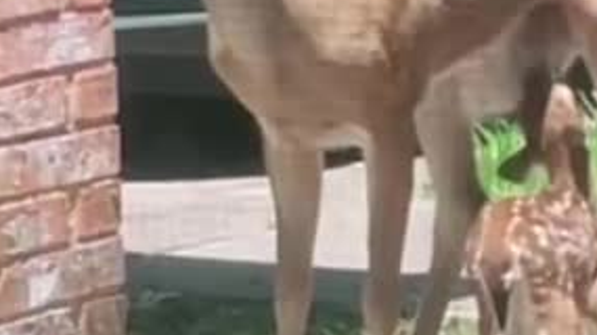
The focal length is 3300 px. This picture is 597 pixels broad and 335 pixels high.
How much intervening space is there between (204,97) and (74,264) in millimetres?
5265

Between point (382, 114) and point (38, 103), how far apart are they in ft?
3.30

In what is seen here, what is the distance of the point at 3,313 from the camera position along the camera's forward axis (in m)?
6.36

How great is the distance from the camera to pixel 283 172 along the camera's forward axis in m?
5.92

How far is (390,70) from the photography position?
5.69 metres

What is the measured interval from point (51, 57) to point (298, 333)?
0.85 meters

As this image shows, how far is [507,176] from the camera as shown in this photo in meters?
6.25

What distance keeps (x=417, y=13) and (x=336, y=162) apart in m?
4.88

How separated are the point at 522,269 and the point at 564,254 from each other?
8 cm

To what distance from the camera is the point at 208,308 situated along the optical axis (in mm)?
8428

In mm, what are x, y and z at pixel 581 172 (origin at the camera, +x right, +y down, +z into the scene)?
(505, 9, 5881)

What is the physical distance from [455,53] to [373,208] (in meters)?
0.34

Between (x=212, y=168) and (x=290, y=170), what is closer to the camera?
(x=290, y=170)

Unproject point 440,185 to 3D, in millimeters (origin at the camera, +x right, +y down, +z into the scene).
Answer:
(275, 34, 6372)

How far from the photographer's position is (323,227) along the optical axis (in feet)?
31.8

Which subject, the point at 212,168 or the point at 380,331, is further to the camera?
the point at 212,168

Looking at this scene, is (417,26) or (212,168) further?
(212,168)

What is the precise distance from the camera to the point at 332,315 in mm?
8212

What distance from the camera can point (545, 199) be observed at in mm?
5674

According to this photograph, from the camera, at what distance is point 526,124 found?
20.5 ft

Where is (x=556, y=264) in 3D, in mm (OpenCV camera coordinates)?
(440, 166, 5620)
